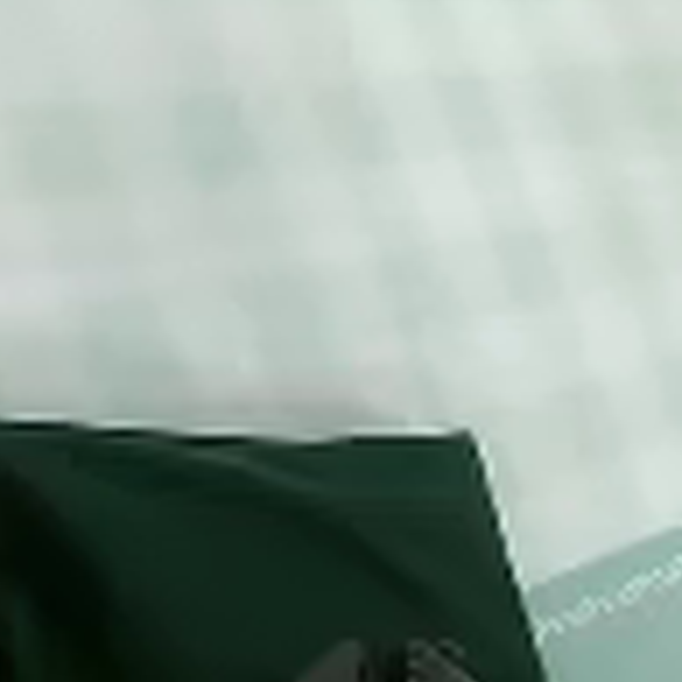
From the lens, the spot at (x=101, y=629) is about 547 millimeters away.
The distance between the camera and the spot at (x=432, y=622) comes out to 635 millimeters.
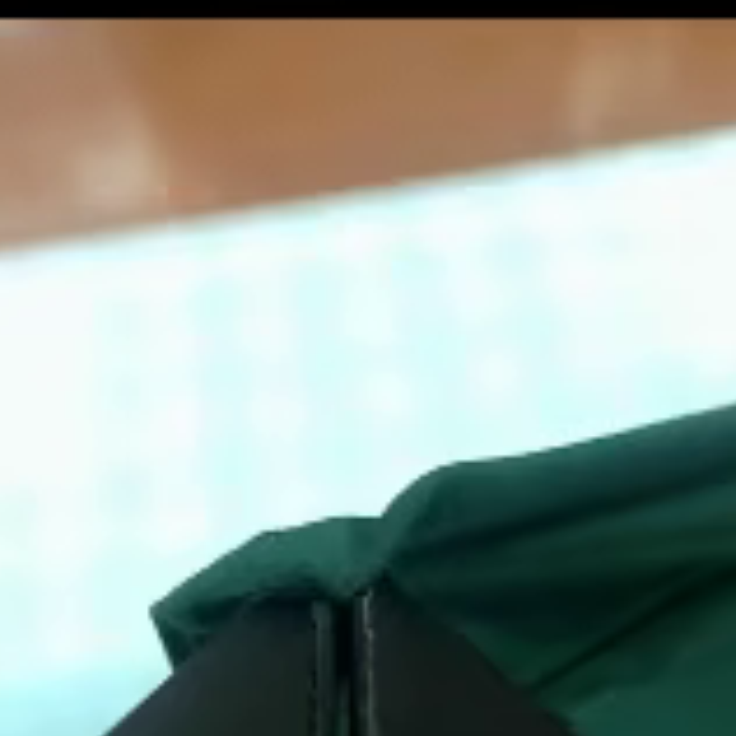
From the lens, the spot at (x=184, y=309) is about 828 millimeters away.
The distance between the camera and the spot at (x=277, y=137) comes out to 918 millimeters.
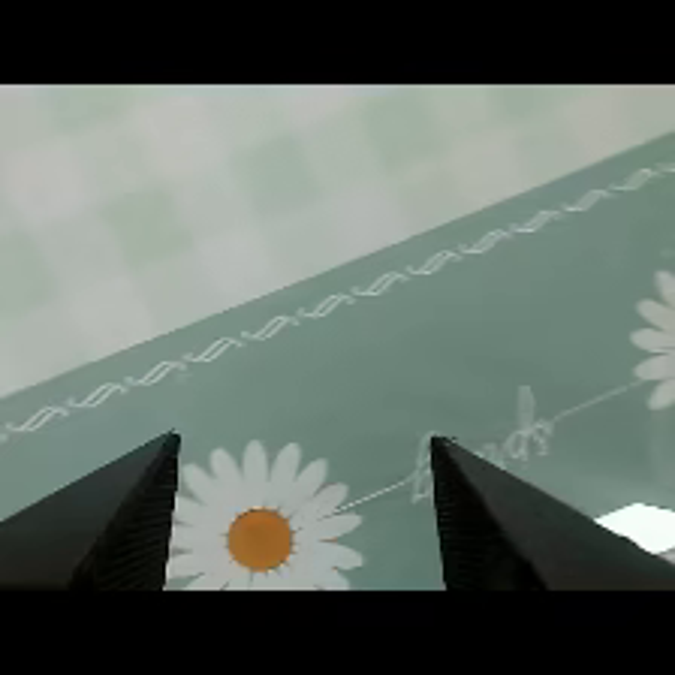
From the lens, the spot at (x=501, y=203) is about 434 millimeters away.
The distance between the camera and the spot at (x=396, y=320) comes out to 425 millimeters.
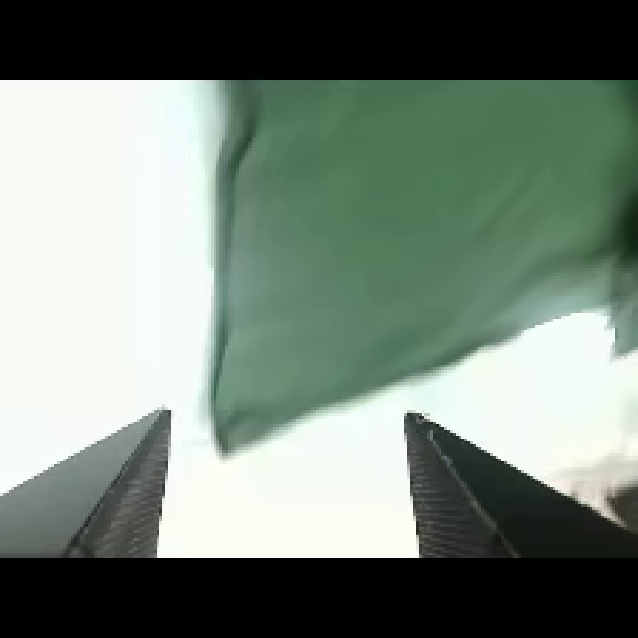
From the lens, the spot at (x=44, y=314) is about 252 millimeters away.
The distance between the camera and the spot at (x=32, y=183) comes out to 219 millimeters.
